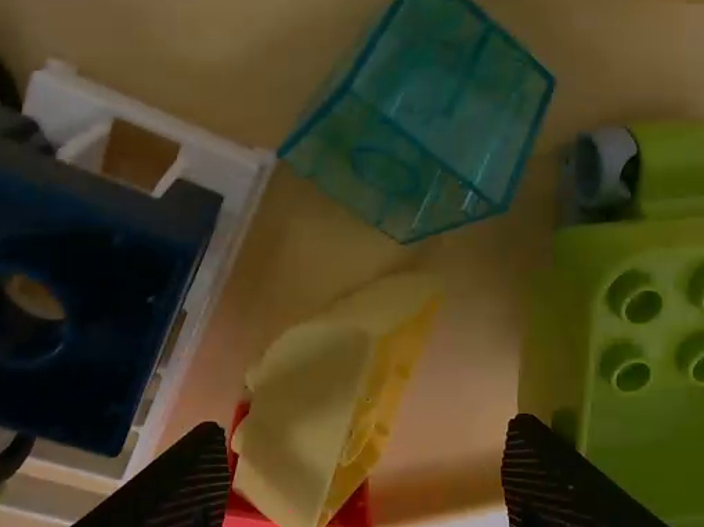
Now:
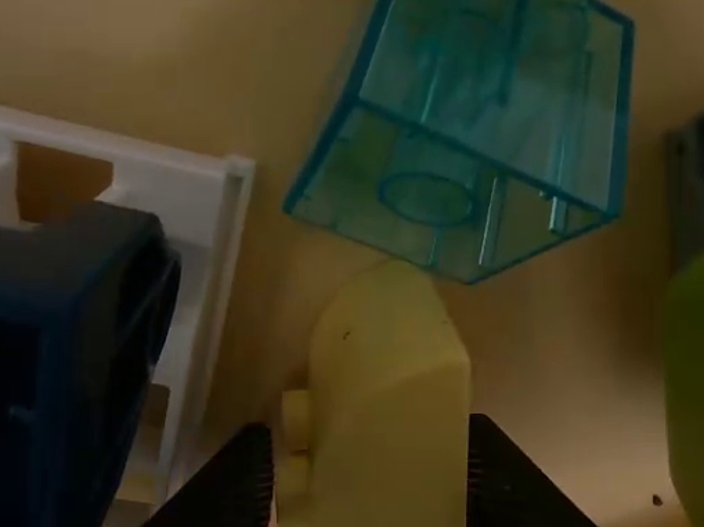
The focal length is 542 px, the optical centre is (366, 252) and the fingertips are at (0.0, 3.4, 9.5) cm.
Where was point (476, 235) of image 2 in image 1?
[413, 208]
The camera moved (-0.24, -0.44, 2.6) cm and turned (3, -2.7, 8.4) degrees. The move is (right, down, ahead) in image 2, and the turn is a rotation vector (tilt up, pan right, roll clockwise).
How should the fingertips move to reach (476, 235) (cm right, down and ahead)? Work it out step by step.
In image 1: (413, 208)
Lens distortion: small
Corrected for the turn = (413, 208) rotated by (-3, 2.7, -8.4) degrees = (434, 228)
Shift in x = 434 - 476 = -42 px
Pixels from centre = 434 - 366 = 68 px
Depth = (focal length × move right - pixels from centre × move ahead) / shift = (542 × (-0.24) - 68 × 2.6) / (-42) = (-130.08 - 176.8) / (-42) = -306.88 / (-42) = 7.3 cm
Right of the camera = (x - centre x) × depth / focal length = (476 - 366) × 7.3 / 542 = 1.5 cm
Down from the camera = (y - centre y) × depth / focal length = (235 - 252) × 7.3 / 542 = -0.2 cm
From the fingertips = (right, down, depth) - fingertips = (1.5, -0.2, 7.3) - (0.0, 3.4, 9.5) = (1.5, -3.6, -2.2) cm
Between the fingers? no
